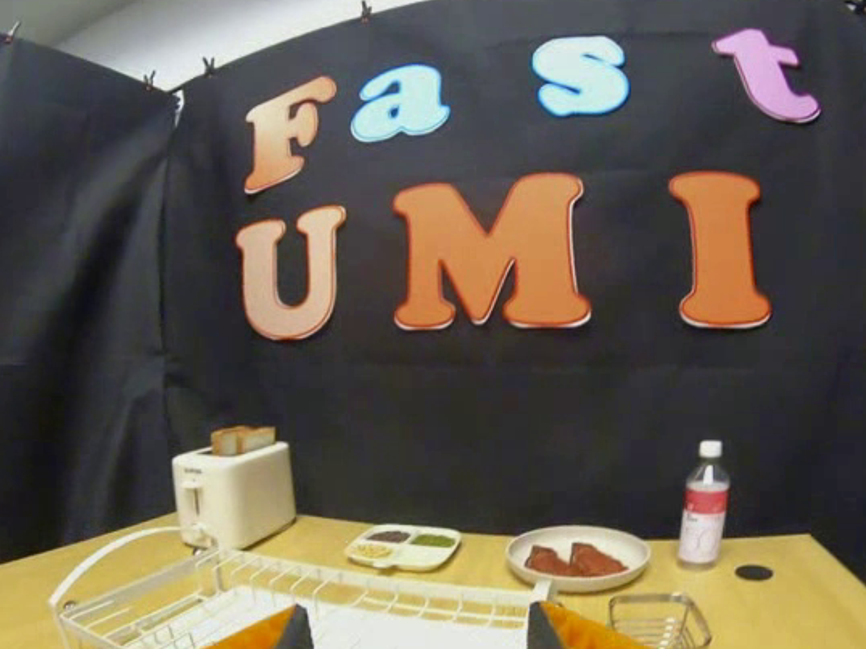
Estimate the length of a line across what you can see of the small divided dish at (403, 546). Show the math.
Physical size ≈ 15.2 cm
Edges: (348, 545), (458, 551)
Size in pixels = √((458 - 348)² + (551 - 545)²) = 110 px
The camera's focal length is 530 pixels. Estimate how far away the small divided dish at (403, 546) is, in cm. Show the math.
Distance from the camera = focal length × physical size / size in pixels = 530 × 15.2 / 110 = 73.2 cm
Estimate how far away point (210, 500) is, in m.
0.672
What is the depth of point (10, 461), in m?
0.825
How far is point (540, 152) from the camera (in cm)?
80.3
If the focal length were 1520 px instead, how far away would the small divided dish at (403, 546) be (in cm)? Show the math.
Distance from the camera = focal length × physical size / size in pixels = 1520 × 15.2 / 110 = 210.0 cm
